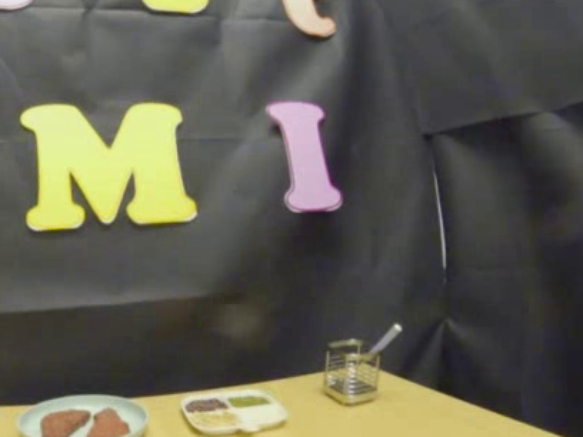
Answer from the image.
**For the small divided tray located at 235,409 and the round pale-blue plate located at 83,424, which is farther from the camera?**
The small divided tray.

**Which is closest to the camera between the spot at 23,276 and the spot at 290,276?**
The spot at 23,276.

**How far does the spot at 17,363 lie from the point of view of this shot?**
67.9 cm.

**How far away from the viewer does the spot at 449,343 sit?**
122.3 cm.

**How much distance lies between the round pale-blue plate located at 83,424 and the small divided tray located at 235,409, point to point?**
23.8 cm.

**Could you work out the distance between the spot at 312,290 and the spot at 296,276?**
5.6 cm.

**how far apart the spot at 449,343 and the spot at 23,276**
109.1 cm.

